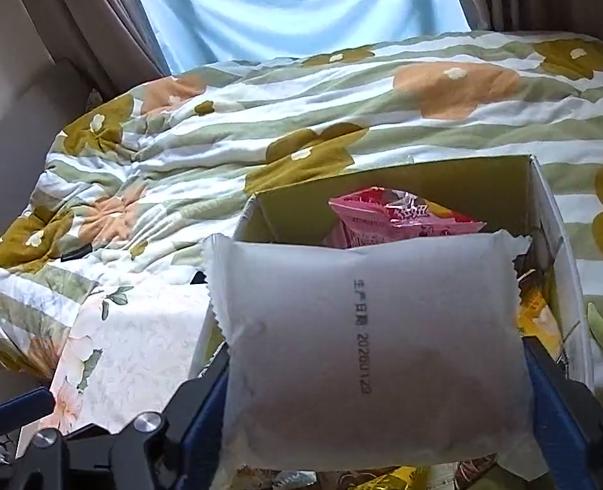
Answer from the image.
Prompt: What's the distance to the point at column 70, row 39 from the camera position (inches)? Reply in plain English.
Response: The scene depth at the point at column 70, row 39 is 50.8in.

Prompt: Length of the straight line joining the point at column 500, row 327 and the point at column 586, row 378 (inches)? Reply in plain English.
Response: In the real scene, the point at column 500, row 327 and the point at column 586, row 378 are separated by 4.9in, point to point.

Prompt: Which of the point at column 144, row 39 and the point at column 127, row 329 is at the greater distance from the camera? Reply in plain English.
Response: Of the pair the point at column 144, row 39 and the point at column 127, row 329, the one farther out is the point at column 144, row 39.

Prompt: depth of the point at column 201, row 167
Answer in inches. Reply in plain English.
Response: The range from the camera to the point at column 201, row 167 is 39.4in.

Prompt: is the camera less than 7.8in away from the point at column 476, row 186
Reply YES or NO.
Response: NO.

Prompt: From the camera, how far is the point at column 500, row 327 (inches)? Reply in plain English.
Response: In camera coordinates, the point at column 500, row 327 has a depth of 3.4in.

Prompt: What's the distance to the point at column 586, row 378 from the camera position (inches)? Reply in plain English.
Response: The point at column 586, row 378 sits 6.0in from the camera.

